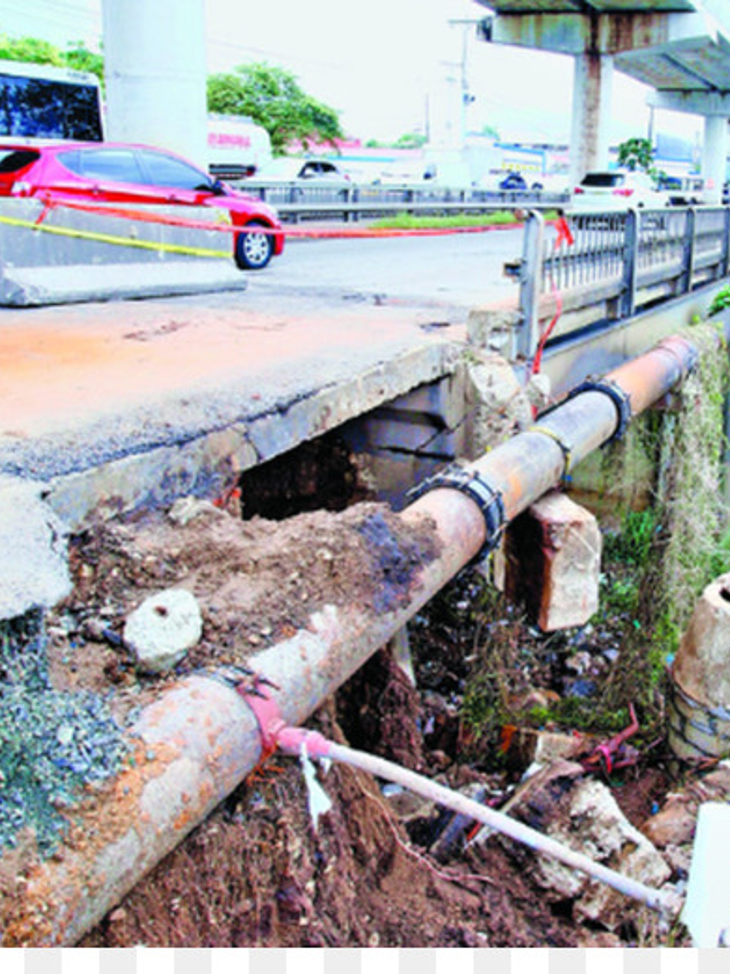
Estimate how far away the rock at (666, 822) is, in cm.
503.1
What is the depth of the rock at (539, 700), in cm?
655.9
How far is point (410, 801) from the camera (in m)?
4.41
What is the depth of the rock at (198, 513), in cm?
398.5
